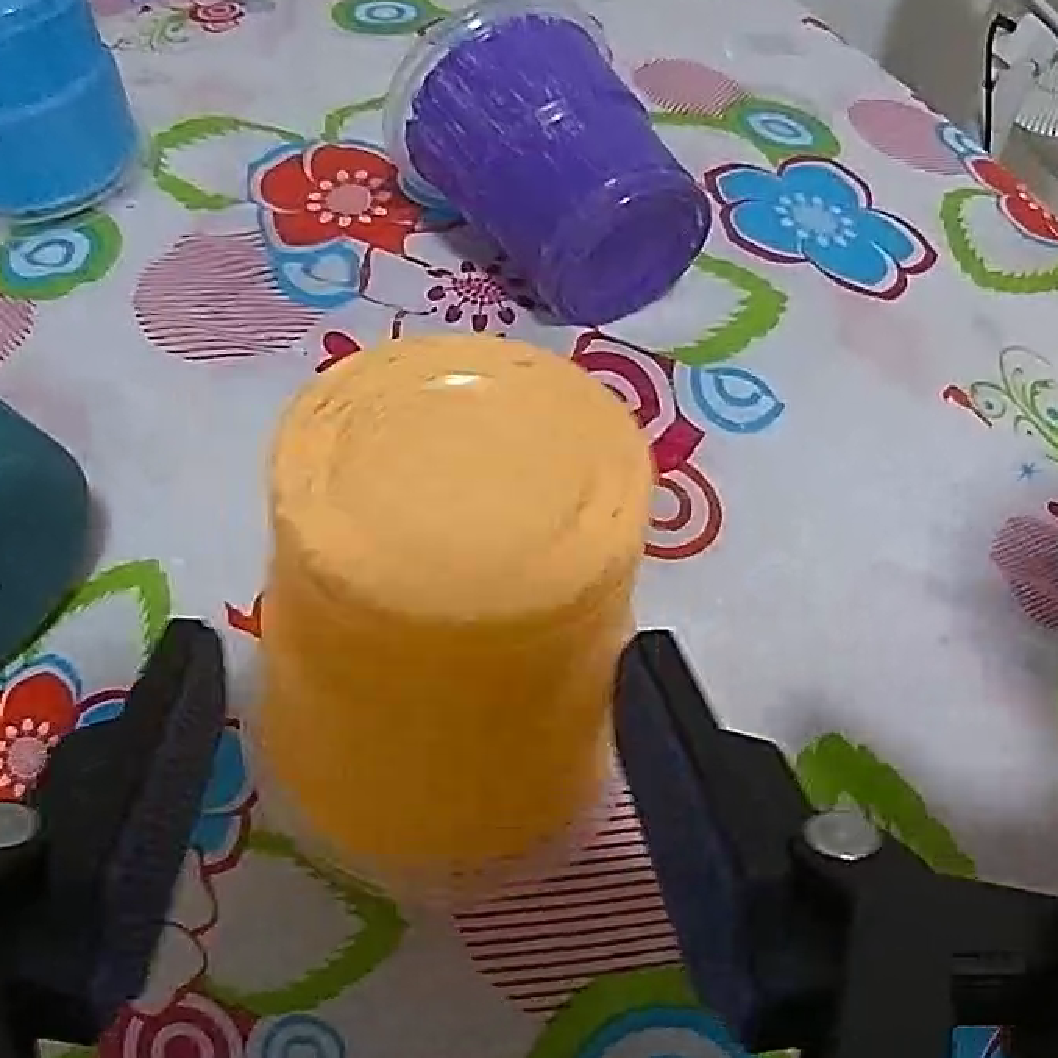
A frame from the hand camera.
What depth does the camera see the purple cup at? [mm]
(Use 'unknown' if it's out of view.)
About 245 mm from the camera.

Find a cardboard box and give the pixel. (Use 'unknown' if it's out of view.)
unknown

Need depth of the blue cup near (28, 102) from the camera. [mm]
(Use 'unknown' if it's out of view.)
Roughly 281 mm.

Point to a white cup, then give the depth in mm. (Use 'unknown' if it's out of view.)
unknown

